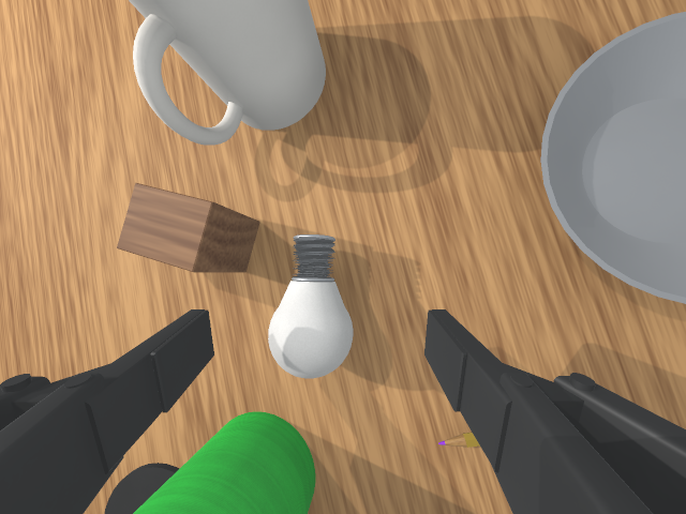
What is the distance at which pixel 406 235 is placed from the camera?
0.529ft

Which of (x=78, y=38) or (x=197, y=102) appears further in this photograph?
(x=78, y=38)

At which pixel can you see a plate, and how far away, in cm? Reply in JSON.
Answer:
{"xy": [625, 157], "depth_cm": 14.0}

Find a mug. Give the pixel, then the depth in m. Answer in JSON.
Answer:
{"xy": [233, 60], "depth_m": 0.123}

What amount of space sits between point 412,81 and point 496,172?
8.4 cm

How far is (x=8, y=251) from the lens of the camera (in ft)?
0.71

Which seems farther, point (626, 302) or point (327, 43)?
point (327, 43)

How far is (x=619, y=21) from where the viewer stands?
0.489 feet

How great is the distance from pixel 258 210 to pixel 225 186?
34 mm

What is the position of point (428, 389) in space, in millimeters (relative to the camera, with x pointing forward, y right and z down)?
(153, 53, 83)

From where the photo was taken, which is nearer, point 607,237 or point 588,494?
point 588,494

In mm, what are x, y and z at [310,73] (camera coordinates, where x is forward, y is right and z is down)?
(156, -21, -117)

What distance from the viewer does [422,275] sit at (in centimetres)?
15.8

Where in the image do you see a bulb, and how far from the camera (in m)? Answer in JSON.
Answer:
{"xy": [311, 315], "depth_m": 0.124}

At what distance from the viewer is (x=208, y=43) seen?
113 mm

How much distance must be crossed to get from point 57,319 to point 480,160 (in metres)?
0.35

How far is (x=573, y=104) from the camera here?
134mm

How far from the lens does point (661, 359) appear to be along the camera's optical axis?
0.14 metres

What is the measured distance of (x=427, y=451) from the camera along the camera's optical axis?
0.15 metres

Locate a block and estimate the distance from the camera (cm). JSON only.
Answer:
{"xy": [187, 231], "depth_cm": 13.0}

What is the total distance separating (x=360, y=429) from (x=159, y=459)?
153 mm
